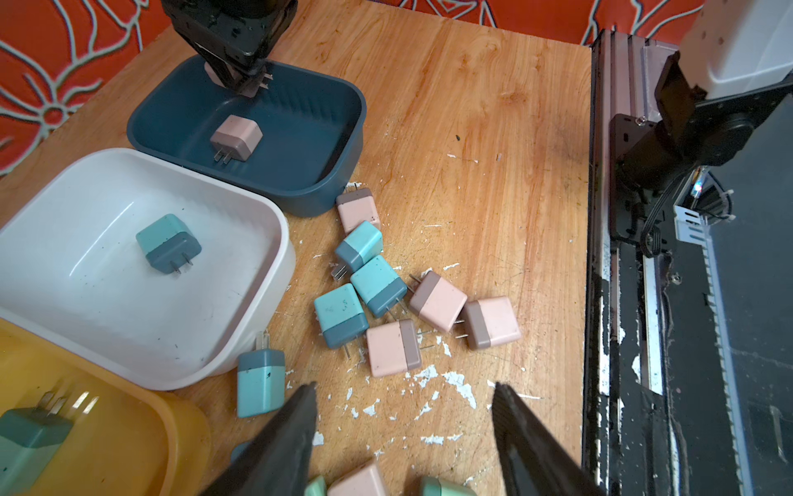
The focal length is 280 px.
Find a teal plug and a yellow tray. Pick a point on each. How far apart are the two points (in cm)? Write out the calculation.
Teal plug: pixel (262, 364), depth ≈ 22.9 cm
Yellow tray: pixel (136, 448), depth ≈ 23.5 cm
Difference across the image ≈ 13.0 cm
Depth difference = 23.5 - 22.9 = 0.6 cm
Distance = √(difference across the image² + depth difference²) = √(13.0² + 0.6²) = 13.0 cm
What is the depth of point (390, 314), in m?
0.288
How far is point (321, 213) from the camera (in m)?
0.327
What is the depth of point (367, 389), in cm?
25.9
